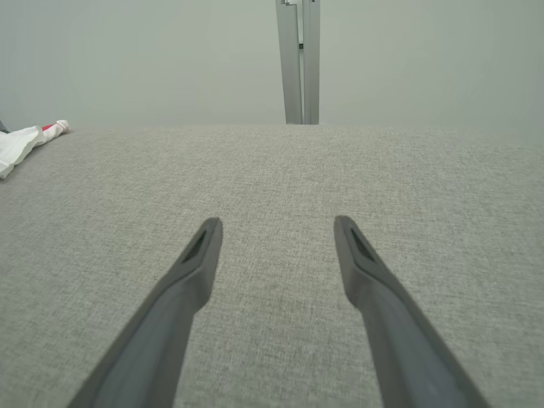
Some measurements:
How far back from the lens is the upright metal post at pixel (311, 68)? 555 mm
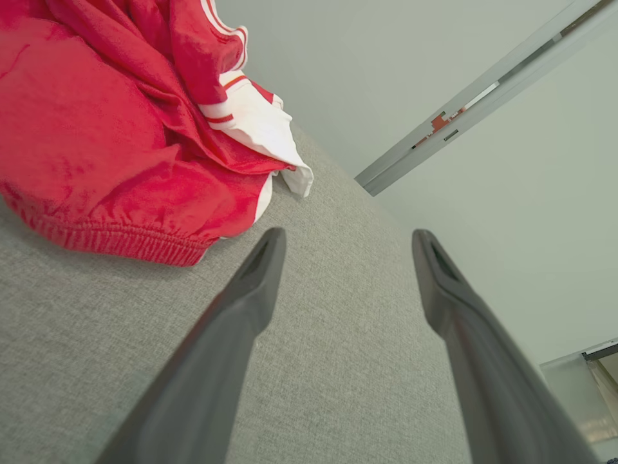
How far back from the lens is the garment at pixel (88, 129)? 156 mm
